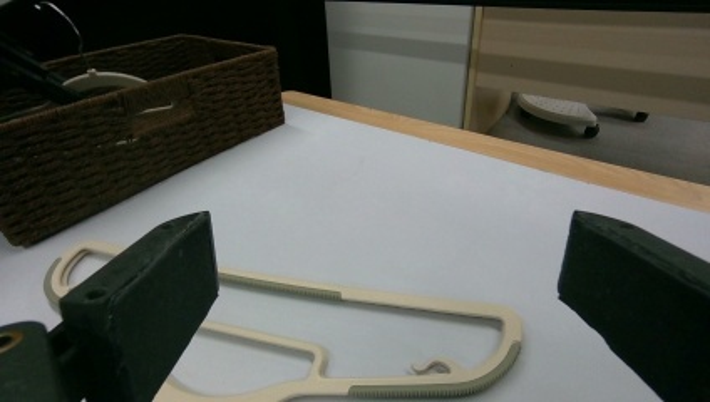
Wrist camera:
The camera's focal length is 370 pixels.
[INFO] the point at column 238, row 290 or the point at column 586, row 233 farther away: point at column 238, row 290
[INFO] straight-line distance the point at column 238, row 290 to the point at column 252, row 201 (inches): 5.2
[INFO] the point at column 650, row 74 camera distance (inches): 44.2
